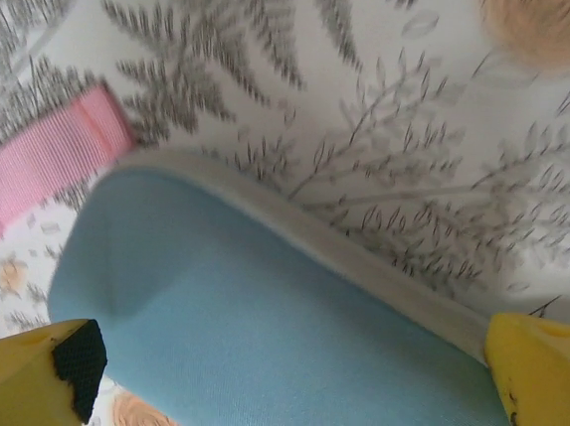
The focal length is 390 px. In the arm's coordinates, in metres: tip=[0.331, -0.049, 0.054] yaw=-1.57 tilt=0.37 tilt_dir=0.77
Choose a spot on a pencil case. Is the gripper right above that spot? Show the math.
Pencil case: at (266, 337)
Spot straight below the gripper: (300, 320)
Offset right in the picture ≈ -0.009 m
Offset up in the picture ≈ -0.006 m
Picture right, in the arm's axes = (cos(yaw), sin(yaw)) = (cos(-1.57), sin(-1.57)) = (0.001, -1.000)
Picture up, in the arm's axes = (-sin(yaw), cos(yaw)) = (1.000, 0.001)
Move = offset right × picture right + offset up × picture up = -0.009 × (0.001, -1.000) + (-0.006) × (1.000, 0.001) = (-0.006, 0.009) m
New position = tip + move = (0.331, -0.049) + (-0.006, 0.009) = (0.325, -0.040) m
Length of the move = √((-0.006)² + 0.009²) = 0.011 m
Lined up (within 0.02 m)? 0.011 < 0.02, so yes
